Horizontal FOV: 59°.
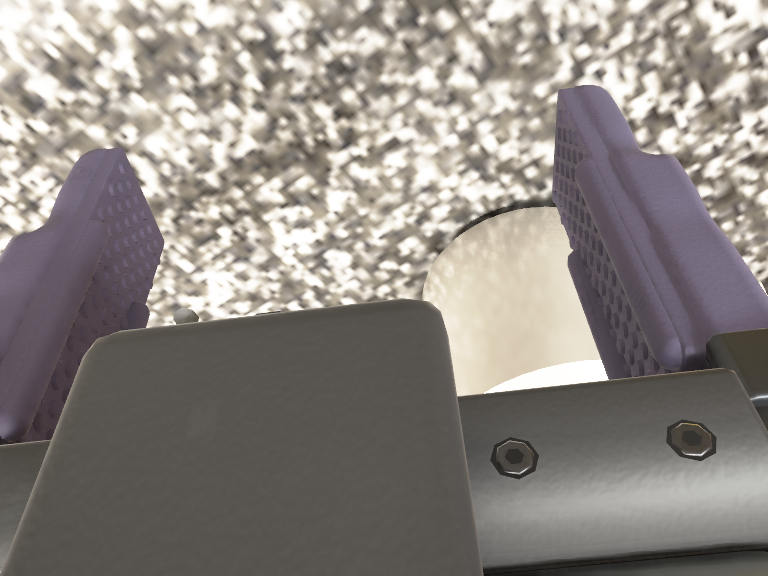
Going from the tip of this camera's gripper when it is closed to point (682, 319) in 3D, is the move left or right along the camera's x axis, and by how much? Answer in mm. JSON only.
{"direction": "right", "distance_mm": 50}

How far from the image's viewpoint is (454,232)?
0.951 ft

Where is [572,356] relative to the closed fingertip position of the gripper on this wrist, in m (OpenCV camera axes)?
(0.069, 0.049, 0.058)

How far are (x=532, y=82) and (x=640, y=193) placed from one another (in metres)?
0.144

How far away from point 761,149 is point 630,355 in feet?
0.659

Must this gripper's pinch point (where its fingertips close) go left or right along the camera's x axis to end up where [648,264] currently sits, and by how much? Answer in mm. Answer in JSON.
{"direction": "right", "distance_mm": 48}

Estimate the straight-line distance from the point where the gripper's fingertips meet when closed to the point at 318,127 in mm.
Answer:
104

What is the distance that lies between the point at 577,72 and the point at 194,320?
0.709 feet

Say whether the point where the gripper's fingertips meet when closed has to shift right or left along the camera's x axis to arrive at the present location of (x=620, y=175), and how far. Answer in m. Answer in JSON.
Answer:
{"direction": "right", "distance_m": 0.050}

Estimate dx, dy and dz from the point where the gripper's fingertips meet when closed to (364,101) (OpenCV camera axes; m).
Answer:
(0.002, -0.041, 0.091)

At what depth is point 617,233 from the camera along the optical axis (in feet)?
0.355

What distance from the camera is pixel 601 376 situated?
0.213m

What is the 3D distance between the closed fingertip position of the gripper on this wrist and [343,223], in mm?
129

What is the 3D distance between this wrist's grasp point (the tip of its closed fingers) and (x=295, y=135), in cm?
10.7

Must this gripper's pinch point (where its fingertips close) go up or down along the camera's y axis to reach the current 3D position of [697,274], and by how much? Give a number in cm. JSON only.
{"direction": "down", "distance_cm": 2.5}

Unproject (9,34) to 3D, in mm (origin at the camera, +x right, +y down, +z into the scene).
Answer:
(-125, -85, 225)

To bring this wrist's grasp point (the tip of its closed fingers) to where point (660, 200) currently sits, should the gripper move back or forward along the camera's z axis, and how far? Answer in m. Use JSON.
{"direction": "back", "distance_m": 0.045}

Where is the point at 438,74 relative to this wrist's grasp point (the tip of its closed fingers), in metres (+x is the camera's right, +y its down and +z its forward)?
(0.028, -0.049, 0.085)

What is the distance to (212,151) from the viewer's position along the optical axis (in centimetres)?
25.8

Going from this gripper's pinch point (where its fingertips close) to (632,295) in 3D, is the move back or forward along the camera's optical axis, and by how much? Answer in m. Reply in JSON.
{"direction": "back", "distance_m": 0.056}
